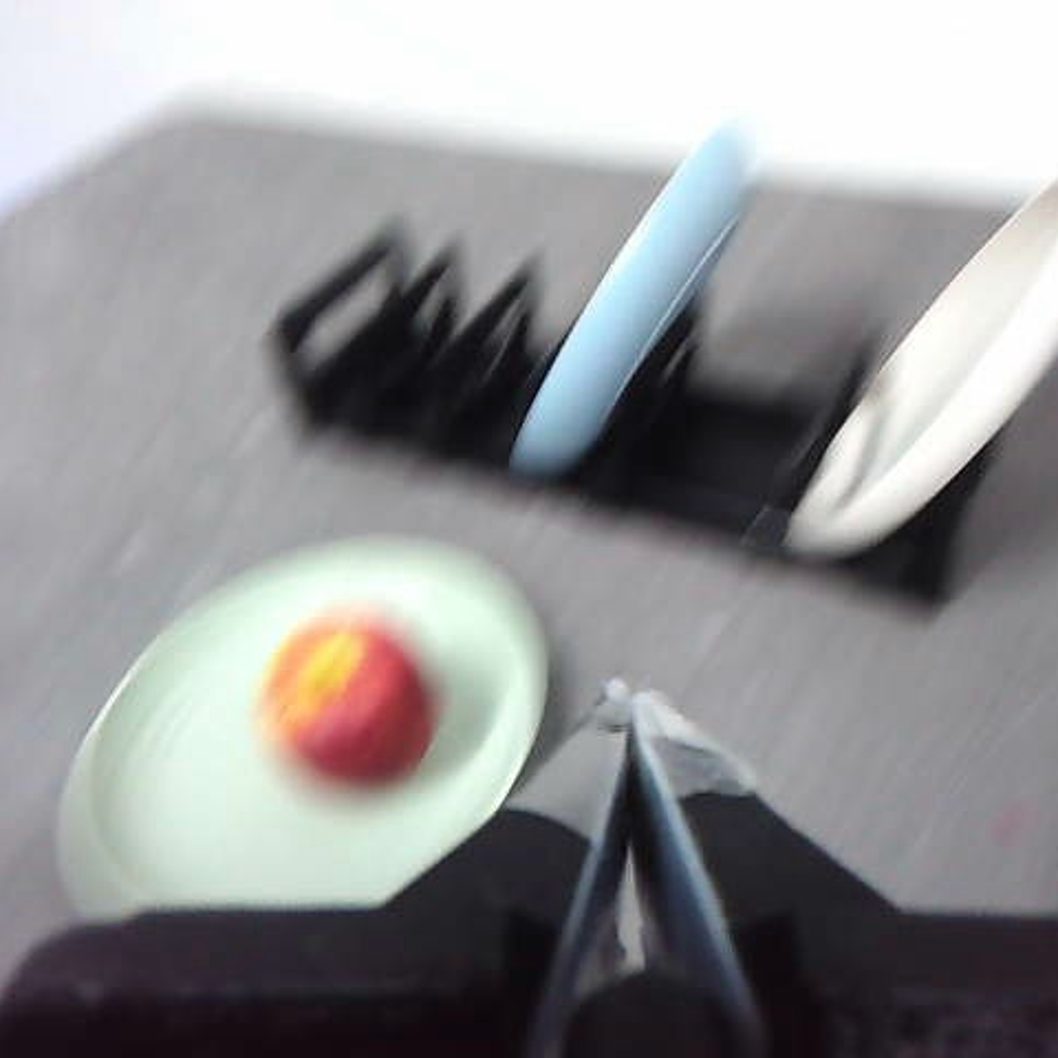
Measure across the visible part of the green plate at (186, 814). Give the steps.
Real size ≈ 19.8 cm
Edge pixels: (87, 734), (541, 712)
Apparent size = √((541 − 87)² + (734 − 712)²) = 455 px
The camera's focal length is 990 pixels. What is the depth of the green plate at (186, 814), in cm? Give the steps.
Depth = focal length × real size ÷ apparent size = 990 × 19.8 ÷ 455 = 43.1 cm
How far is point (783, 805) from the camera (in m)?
0.415
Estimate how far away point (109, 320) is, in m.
0.745
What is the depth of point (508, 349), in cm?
60.3
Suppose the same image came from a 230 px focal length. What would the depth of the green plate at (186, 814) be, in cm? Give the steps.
Depth = focal length × real size ÷ apparent size = 230 × 19.8 ÷ 455 = 10.0 cm
